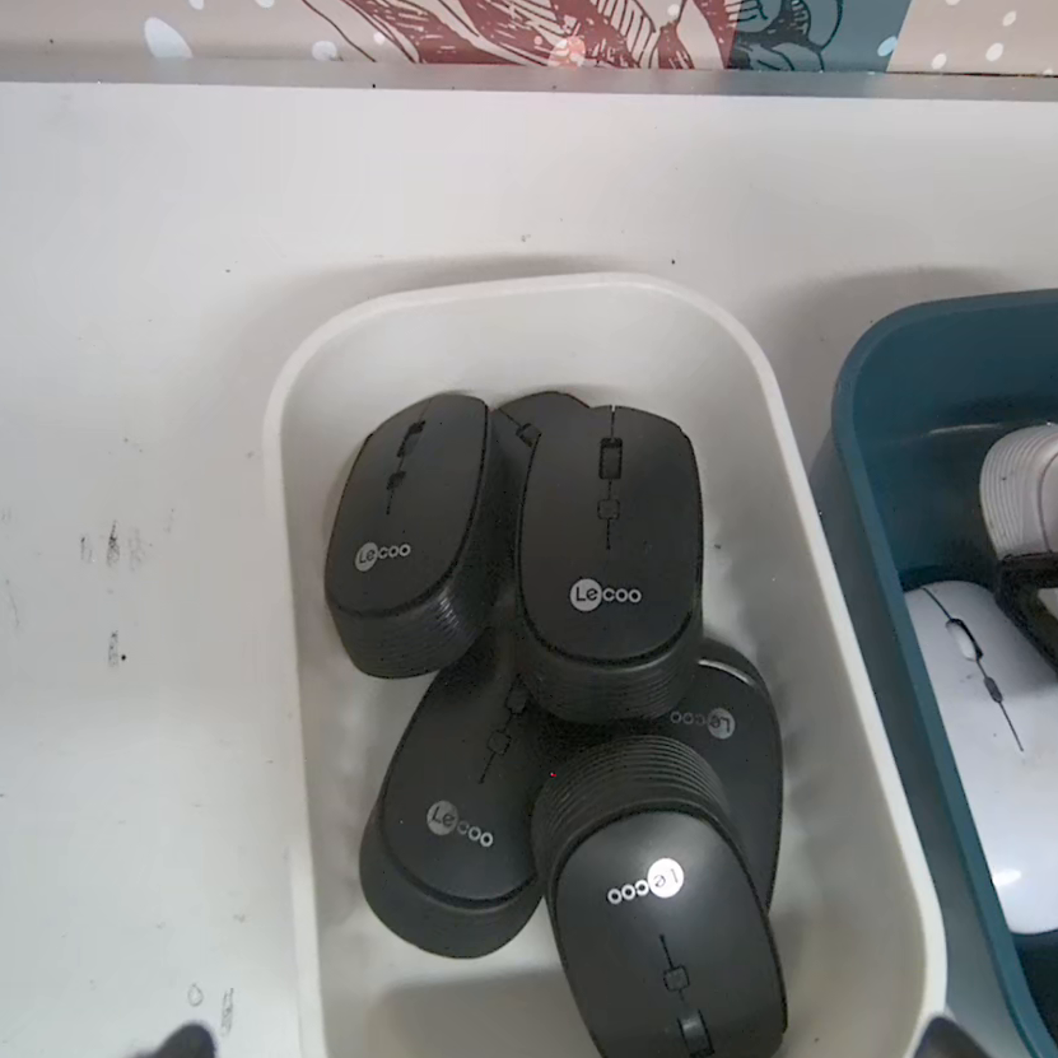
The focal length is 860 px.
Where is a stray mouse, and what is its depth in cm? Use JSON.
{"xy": [1029, 773], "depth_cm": 27.8}
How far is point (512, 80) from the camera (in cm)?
43.1
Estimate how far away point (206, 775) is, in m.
0.284
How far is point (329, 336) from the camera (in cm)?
27.4
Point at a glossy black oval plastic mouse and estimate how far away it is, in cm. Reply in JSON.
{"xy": [427, 508], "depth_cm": 27.7}
